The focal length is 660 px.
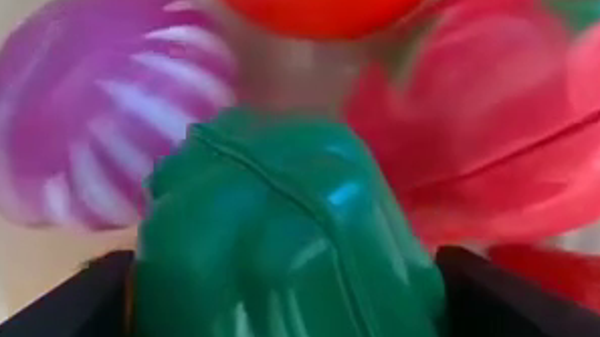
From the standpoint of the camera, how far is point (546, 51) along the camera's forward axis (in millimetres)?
107

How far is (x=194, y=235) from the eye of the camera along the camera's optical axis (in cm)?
8.7

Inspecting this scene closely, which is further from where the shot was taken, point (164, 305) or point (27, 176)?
point (27, 176)

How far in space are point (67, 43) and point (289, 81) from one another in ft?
0.186

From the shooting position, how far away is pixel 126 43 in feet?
0.378

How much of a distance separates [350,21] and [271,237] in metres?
0.046

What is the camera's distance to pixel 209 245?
0.086 m

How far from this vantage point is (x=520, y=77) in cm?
10.8

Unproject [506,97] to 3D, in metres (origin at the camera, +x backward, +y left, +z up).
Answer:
(-0.109, -0.032, 0.011)

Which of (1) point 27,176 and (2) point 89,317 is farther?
(1) point 27,176

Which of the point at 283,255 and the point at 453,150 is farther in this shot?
the point at 453,150

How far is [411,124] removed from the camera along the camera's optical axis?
0.114 meters

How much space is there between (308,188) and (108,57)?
0.162ft

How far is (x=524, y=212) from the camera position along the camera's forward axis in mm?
114

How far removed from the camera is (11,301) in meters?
0.180

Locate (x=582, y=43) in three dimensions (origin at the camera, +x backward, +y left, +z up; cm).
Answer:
(-10.6, -4.3, 1.9)

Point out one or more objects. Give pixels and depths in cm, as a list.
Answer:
- green toy pepper [279,327]: 8.2 cm
- purple striped onion [102,101]: 11.3 cm

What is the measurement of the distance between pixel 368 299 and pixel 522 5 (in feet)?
0.183
